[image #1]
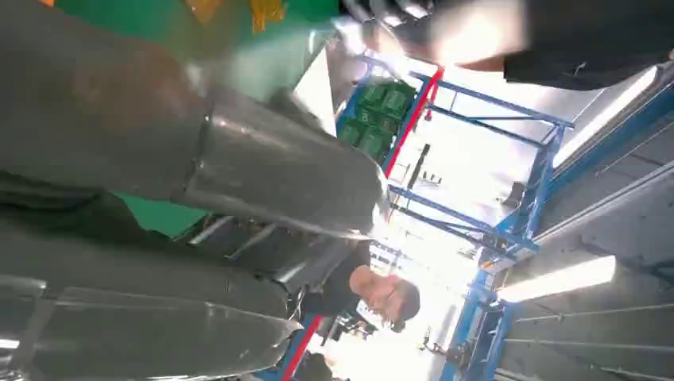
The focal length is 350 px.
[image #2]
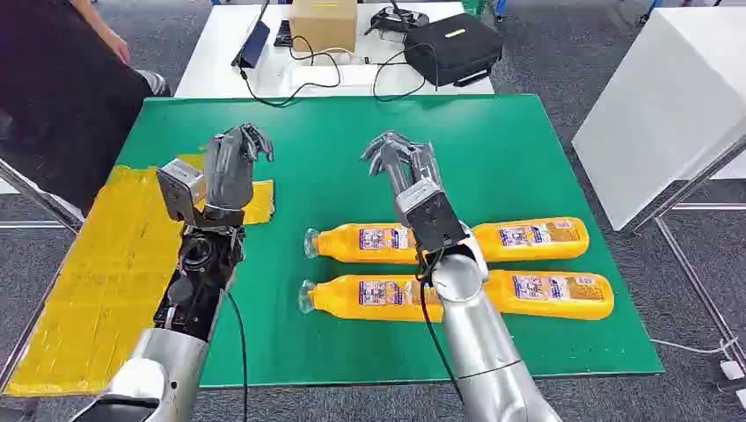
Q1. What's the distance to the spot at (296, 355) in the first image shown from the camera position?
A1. The distance from the camera to the spot at (296, 355) in the first image shown is 2.34 m.

